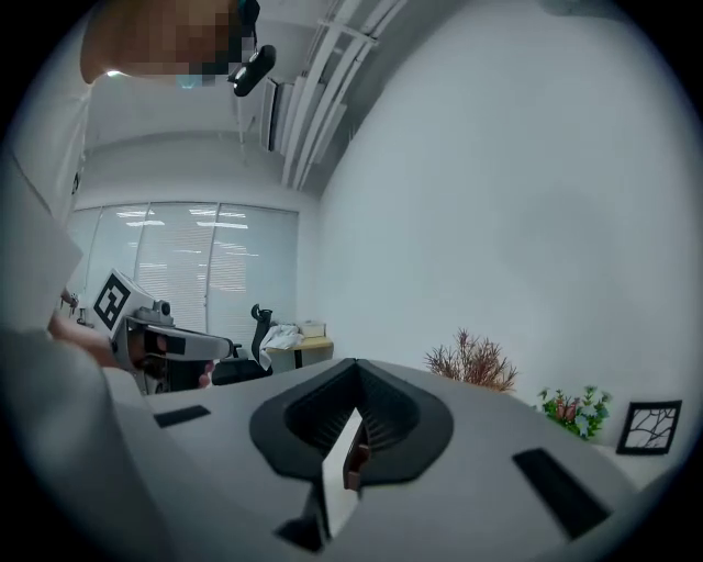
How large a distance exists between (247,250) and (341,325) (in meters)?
1.51

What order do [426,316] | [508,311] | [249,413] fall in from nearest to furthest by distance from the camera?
1. [249,413]
2. [508,311]
3. [426,316]

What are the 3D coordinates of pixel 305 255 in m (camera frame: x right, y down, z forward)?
(-0.644, -0.317, 2.133)

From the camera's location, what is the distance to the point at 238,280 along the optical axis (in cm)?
176.8

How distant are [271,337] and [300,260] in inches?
41.27

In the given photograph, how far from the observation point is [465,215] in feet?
1.49

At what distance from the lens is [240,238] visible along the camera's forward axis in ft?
5.96

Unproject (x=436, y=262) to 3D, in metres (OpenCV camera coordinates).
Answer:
(0.291, -0.058, 0.556)

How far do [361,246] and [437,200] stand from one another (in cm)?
58.7

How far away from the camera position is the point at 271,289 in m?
1.93

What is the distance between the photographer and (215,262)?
167.3 centimetres

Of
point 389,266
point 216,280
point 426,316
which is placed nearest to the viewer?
point 426,316

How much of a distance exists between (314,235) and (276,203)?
70.6cm

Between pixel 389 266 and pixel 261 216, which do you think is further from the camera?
pixel 261 216

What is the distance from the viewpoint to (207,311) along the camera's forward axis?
1.57m

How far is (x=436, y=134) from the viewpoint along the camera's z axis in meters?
0.52

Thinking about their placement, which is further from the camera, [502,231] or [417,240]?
[417,240]

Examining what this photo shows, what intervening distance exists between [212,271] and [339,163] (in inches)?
76.85

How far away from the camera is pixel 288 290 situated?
2.01m

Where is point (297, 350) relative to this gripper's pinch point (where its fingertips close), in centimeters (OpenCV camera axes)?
(-62.8, 73.6, 158.9)

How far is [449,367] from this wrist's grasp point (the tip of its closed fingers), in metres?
0.36

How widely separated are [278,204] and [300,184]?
0.42m

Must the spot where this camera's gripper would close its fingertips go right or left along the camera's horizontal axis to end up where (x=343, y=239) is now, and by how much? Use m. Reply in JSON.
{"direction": "left", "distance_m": 0.089}

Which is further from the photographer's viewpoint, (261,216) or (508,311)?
(261,216)

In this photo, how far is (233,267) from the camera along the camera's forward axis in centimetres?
175.8

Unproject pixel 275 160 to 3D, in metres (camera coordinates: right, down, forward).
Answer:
(-1.209, -1.802, 2.071)

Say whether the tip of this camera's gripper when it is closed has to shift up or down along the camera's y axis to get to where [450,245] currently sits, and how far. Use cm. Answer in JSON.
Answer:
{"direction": "up", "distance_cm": 16.6}
